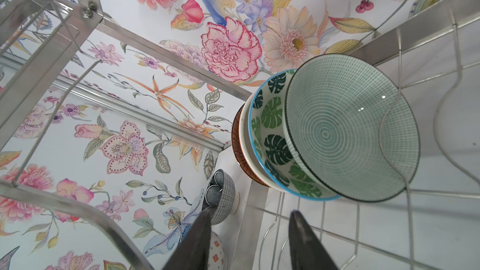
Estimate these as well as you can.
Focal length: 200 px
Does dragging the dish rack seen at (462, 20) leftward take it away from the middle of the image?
no
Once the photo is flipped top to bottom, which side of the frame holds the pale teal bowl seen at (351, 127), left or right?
right
